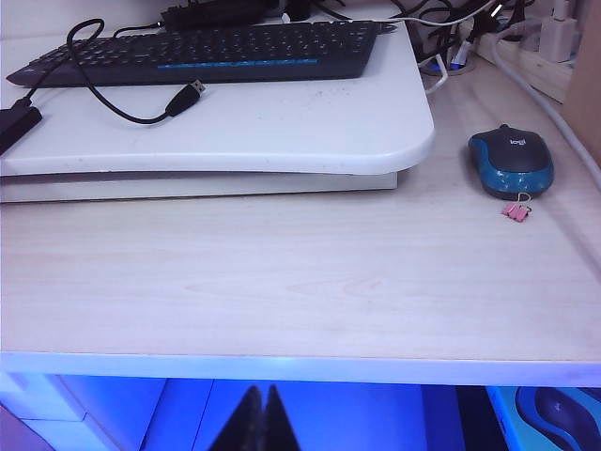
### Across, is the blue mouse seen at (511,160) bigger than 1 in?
Yes

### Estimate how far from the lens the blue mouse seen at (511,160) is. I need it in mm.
The depth is 341 mm.

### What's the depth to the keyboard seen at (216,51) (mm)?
Around 484 mm.

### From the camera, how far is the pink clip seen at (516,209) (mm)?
332 mm, roughly.

